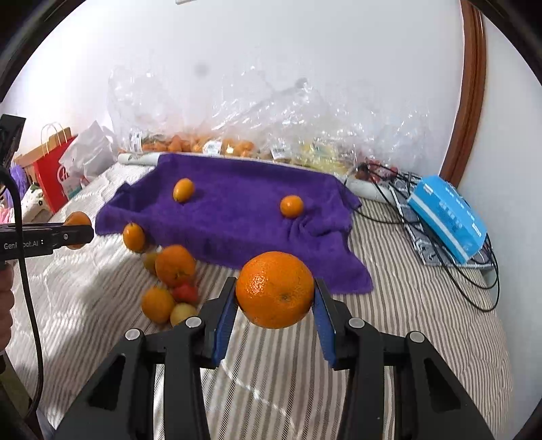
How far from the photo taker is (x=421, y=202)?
11.31 inches

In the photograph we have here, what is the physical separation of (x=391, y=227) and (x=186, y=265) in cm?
31.6

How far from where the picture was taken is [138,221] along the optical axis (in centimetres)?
23.3

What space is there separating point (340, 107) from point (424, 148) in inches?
10.68

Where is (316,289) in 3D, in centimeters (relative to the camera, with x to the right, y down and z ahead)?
(2.2, 3.1, 10.5)

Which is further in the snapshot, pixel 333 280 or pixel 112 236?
pixel 112 236

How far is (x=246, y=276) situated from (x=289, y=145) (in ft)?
1.151

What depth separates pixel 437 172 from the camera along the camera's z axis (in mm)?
474

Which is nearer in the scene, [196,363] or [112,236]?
[196,363]

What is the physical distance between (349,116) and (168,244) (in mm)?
457

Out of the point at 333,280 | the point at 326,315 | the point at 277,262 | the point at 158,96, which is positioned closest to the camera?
the point at 326,315

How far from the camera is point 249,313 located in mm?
98

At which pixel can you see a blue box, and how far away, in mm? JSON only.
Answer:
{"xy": [447, 220], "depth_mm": 249}

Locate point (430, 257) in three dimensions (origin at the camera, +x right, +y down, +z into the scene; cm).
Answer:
(23.3, 4.1, 24.6)

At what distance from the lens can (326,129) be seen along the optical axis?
395 mm

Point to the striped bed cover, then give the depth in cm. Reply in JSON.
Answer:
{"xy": [420, 307], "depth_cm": 19.7}

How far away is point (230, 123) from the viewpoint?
44.2cm

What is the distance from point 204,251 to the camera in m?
0.227

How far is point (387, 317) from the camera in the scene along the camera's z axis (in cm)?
19.0

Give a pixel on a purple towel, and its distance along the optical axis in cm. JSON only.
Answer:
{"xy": [237, 210], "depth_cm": 30.6}
